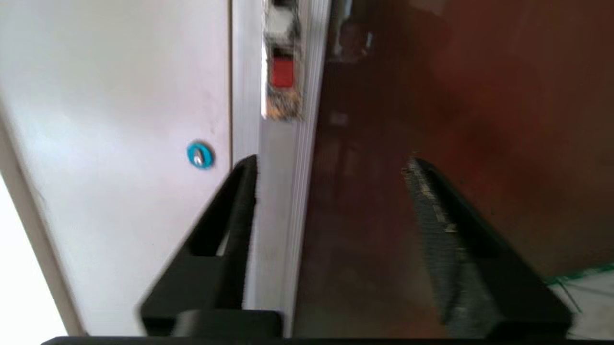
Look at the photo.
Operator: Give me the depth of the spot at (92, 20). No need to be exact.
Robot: 49 centimetres.
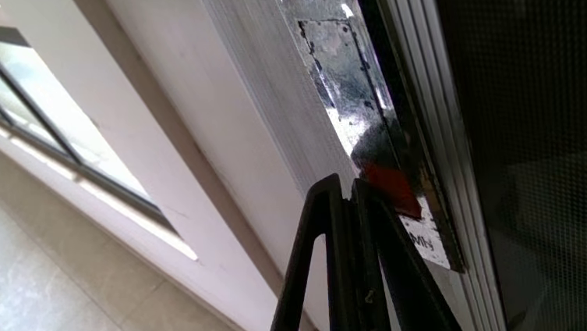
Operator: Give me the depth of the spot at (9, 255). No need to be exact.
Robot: 313 centimetres.
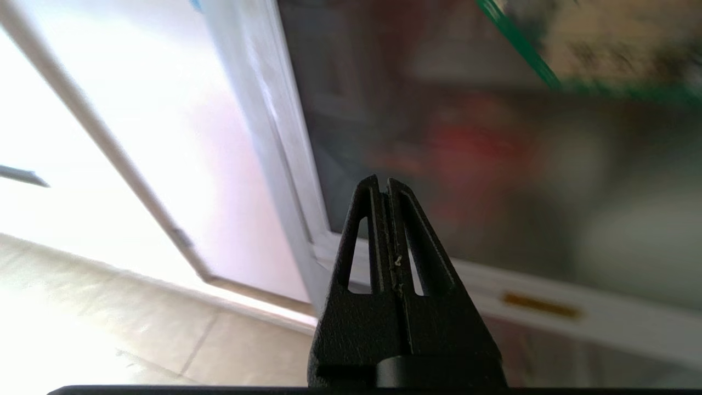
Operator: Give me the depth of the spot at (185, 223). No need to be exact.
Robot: 115 centimetres.
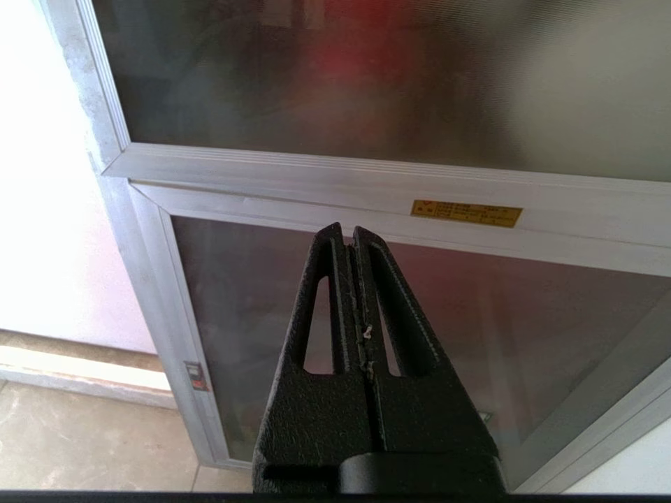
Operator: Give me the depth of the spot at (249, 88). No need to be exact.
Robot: 34 centimetres.
